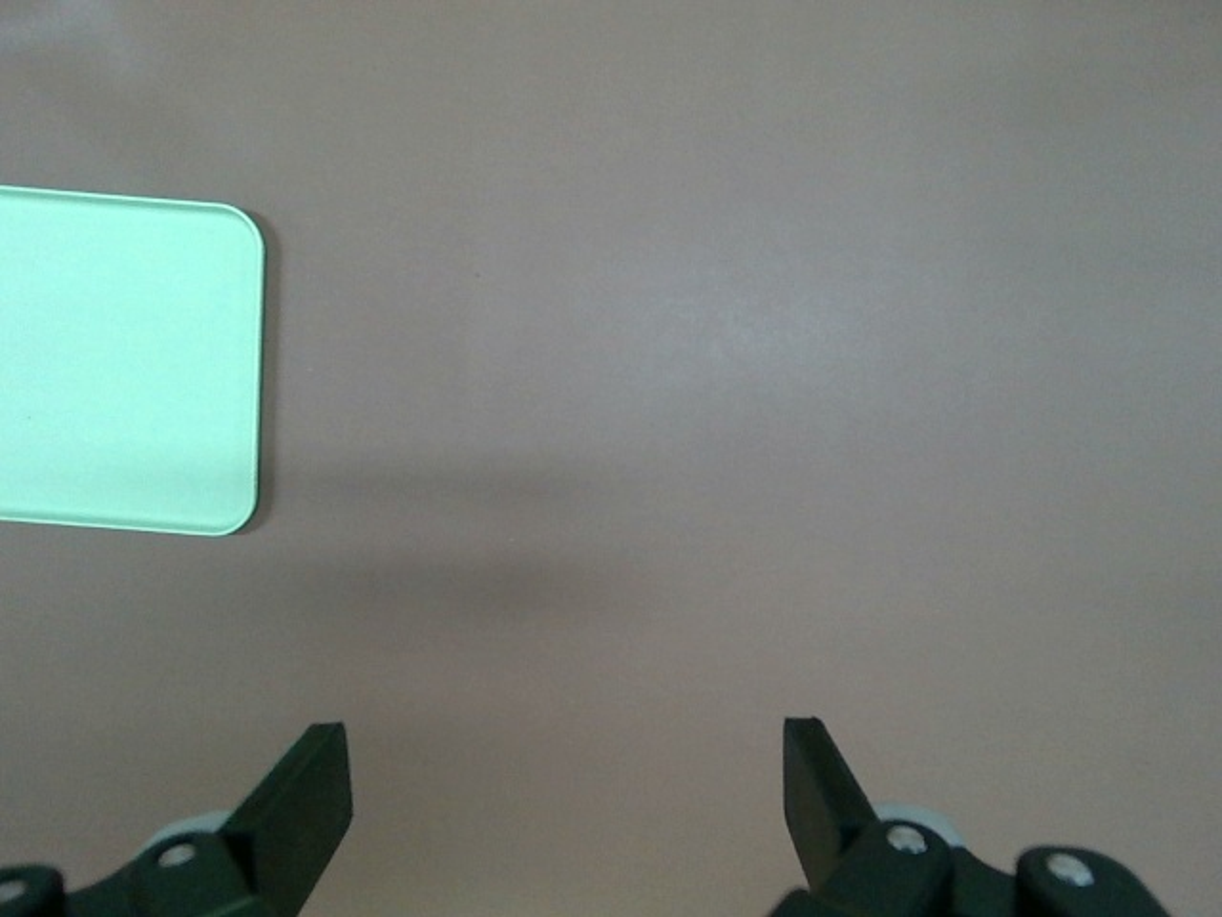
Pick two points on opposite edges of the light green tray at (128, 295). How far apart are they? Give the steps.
Real span ≈ 26.6 cm
Edges: (123, 528), (132, 199)
Apparent span = √((132 − 123)² + (528 − 199)²) = 329 px
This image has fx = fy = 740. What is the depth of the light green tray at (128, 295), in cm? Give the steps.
Depth = focal length × real span / apparent span = 740 × 26.6 / 329 = 59.8 cm
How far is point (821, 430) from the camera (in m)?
0.602
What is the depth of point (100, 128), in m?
0.579
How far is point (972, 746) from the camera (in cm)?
62.9
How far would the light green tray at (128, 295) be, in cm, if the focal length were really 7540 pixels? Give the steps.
Depth = focal length × real span / apparent span = 7540 × 26.6 / 329 = 609.6 cm
